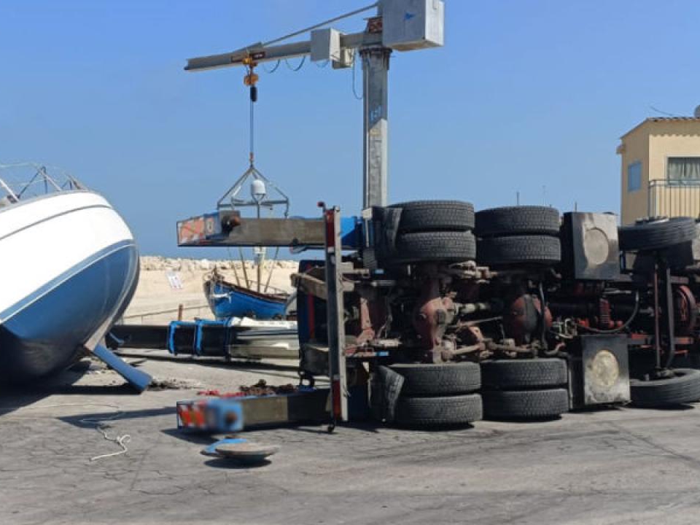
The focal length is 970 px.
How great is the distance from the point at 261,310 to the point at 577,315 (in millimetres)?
13457

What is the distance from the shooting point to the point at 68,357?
13.1 meters

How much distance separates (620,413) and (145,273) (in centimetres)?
5228

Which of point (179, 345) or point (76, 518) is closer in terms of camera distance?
point (76, 518)

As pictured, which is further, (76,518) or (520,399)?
(520,399)

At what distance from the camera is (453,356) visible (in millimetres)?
10530

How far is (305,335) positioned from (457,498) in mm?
4162

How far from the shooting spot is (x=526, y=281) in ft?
37.0

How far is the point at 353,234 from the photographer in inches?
423

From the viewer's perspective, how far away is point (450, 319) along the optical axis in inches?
410

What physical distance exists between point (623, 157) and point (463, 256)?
17.5 meters

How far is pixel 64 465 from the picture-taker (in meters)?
8.52

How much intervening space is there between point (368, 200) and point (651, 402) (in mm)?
7672

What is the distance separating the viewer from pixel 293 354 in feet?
54.2

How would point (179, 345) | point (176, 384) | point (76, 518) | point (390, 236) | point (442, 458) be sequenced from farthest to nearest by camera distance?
point (179, 345) > point (176, 384) > point (390, 236) > point (442, 458) > point (76, 518)

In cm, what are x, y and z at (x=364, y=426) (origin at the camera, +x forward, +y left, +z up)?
(1036, -16, -175)

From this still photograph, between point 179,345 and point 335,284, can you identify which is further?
point 179,345

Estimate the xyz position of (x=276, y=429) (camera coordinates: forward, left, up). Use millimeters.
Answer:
(10128, 772, -1748)

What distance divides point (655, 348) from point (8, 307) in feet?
25.6

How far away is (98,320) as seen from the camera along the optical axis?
525 inches

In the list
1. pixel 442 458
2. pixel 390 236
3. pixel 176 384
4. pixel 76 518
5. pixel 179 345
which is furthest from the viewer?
pixel 179 345

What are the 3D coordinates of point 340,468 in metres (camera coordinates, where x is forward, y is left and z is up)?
(8.32, 0.09, -1.77)

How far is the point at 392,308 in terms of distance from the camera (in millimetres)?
10789
